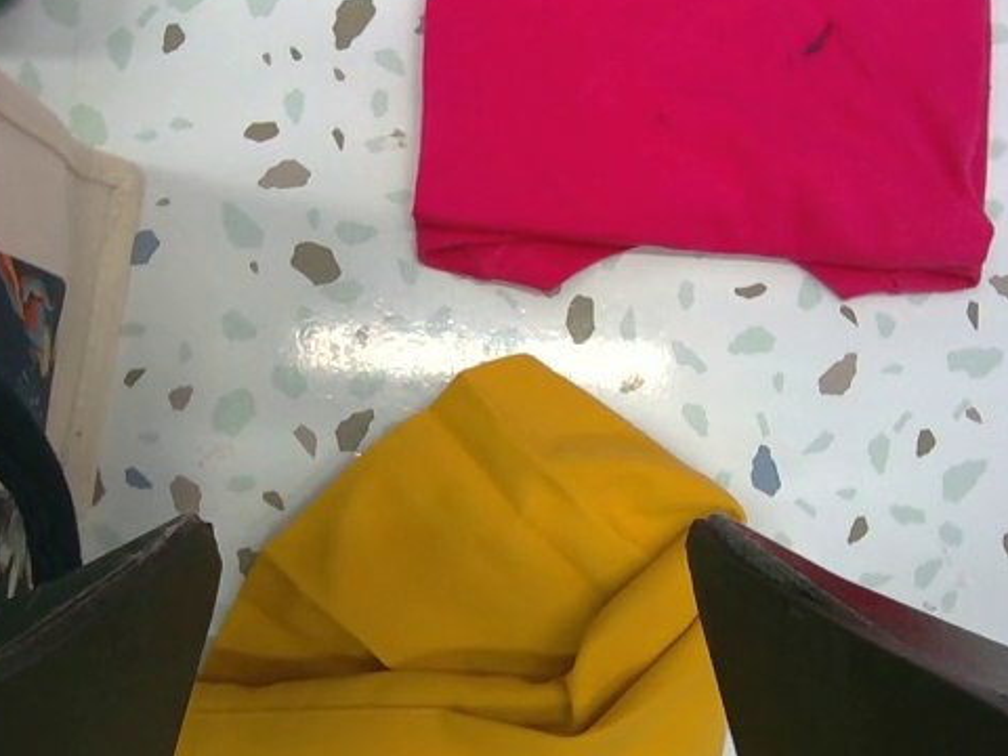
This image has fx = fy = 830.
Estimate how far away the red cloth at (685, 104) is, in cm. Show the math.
Actual size ~ 23.7 cm
Edge pixels: (425, 103), (986, 107)
Size in pixels = sqrt((986 - 425)**2 + (107 - 103)**2) = 561 px
Distance = focal length * actual size / size in pixels = 830 * 23.7 / 561 = 35.1 cm
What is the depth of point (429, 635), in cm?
31.7
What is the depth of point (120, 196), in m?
0.328
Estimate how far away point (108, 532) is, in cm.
33.6
